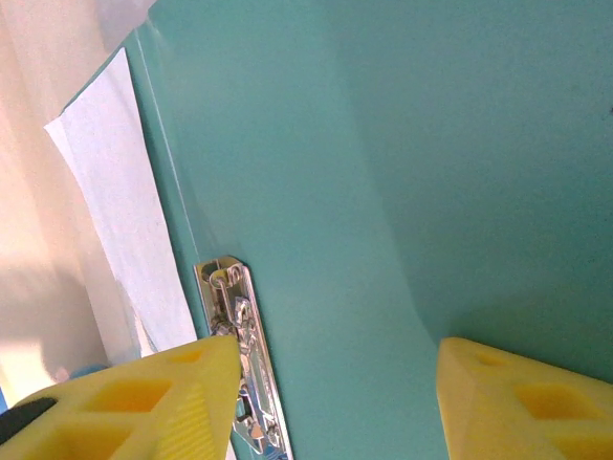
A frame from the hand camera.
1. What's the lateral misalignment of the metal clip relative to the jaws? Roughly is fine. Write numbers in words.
Four centimetres left.
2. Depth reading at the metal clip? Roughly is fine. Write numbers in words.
Sixteen centimetres.
